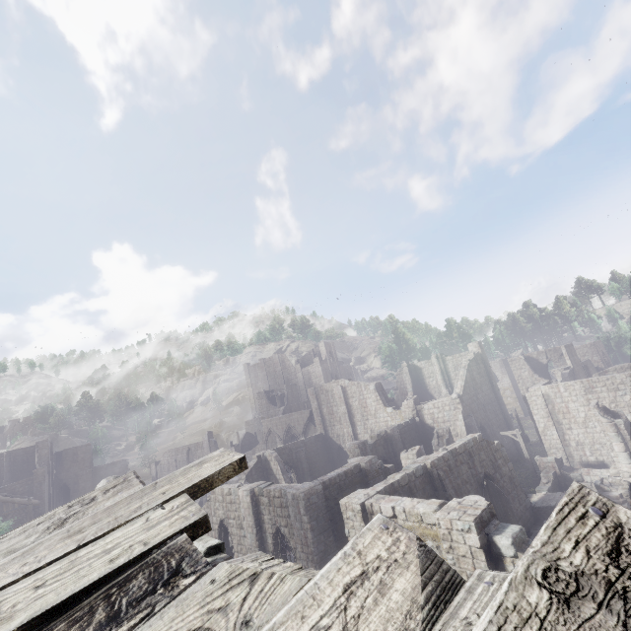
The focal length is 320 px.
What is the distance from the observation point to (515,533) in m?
8.59

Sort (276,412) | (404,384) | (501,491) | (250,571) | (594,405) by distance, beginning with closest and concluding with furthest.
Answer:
(250,571)
(501,491)
(594,405)
(404,384)
(276,412)

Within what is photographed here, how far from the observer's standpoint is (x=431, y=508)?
10266 mm

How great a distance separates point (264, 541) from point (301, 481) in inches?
812

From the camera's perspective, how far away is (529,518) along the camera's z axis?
19.4 meters

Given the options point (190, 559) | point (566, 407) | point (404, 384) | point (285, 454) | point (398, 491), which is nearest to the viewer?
point (190, 559)

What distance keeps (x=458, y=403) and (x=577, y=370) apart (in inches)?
793

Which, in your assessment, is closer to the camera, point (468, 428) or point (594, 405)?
point (594, 405)

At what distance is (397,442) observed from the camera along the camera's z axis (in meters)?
28.8

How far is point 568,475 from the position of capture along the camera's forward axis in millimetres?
22969

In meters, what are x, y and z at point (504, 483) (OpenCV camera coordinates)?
(11.39, 10.14, 19.03)

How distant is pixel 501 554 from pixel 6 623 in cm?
1071

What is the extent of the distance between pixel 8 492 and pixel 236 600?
63.4m

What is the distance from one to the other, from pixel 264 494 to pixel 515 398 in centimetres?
5693

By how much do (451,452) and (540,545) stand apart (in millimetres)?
18542

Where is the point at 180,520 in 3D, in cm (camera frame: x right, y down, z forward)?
(-106, 161, 249)

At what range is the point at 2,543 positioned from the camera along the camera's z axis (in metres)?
2.81

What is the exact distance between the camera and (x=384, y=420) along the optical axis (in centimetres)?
3566

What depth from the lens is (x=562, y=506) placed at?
114cm

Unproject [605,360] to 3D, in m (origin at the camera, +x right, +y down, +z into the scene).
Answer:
(45.56, 7.04, 49.50)

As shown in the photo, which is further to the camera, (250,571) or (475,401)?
(475,401)

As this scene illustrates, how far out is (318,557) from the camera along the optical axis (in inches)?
569

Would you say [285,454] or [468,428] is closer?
[468,428]
